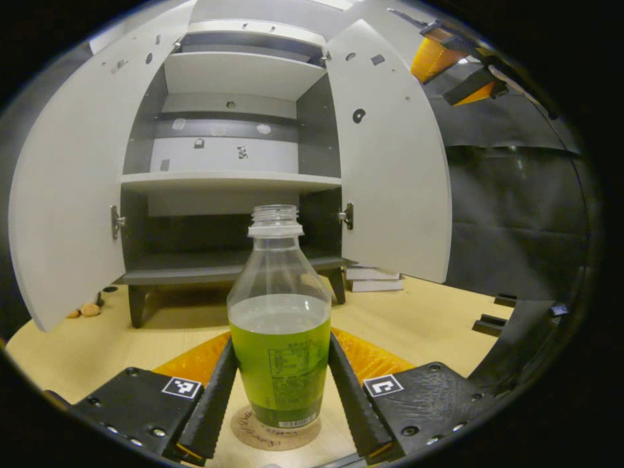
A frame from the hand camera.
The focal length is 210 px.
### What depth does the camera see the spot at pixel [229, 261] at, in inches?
about 16.7 inches

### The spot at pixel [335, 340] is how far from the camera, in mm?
about 120 millimeters

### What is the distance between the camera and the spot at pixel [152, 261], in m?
about 0.352 meters

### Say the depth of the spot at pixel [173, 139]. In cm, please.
about 45.8 centimeters

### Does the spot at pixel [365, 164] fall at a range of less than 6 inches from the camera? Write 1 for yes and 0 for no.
0

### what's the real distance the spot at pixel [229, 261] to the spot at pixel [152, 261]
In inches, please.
about 7.1 inches

